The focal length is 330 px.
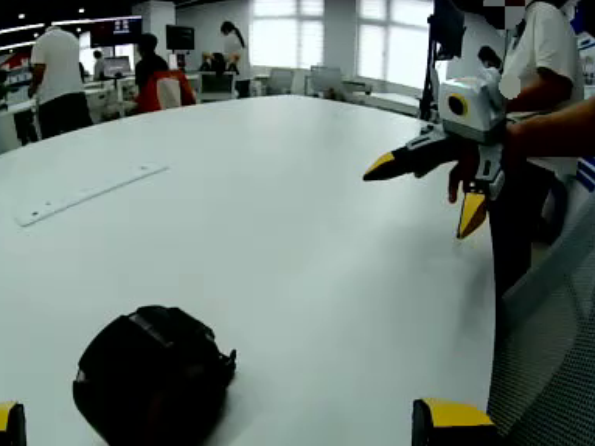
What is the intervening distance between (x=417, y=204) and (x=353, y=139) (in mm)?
428

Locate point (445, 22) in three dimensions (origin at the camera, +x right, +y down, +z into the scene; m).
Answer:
(0.996, -1.257, 1.658)

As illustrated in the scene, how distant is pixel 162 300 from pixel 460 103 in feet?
1.228

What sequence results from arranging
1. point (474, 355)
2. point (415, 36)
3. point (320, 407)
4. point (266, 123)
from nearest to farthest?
point (320, 407) → point (474, 355) → point (266, 123) → point (415, 36)

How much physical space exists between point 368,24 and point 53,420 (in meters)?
6.395

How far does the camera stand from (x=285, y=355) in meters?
0.242

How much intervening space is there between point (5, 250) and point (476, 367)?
1.792 feet

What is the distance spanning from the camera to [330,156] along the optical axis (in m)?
0.735

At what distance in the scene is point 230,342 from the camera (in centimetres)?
24.5

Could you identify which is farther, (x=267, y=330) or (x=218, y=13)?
(x=218, y=13)

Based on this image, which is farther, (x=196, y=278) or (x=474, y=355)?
(x=196, y=278)

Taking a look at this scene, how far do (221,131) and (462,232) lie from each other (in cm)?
73.3

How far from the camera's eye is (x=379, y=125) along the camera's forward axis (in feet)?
3.986

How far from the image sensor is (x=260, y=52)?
6.296 meters

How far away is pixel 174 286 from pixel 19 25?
7524mm

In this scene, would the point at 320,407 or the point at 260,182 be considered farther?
the point at 260,182

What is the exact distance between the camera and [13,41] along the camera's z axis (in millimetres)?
3995

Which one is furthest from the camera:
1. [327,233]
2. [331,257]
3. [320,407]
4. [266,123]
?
[266,123]

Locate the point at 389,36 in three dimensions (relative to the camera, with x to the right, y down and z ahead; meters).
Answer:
(1.763, -3.280, 5.036)

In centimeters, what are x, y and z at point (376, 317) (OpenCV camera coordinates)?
(7.5, 8.5, 29.0)

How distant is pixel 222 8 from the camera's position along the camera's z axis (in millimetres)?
6134

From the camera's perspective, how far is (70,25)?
4542mm

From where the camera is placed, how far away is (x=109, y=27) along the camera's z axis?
3670 mm
